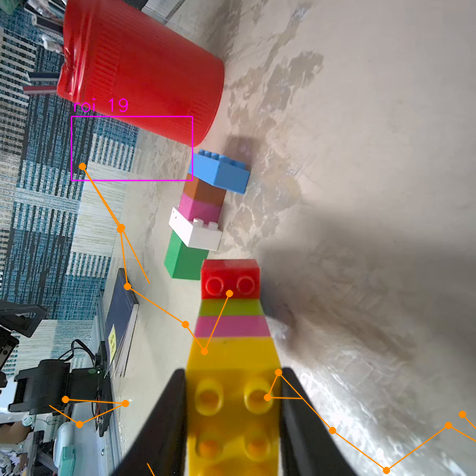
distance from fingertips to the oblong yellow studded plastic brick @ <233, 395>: 14 mm
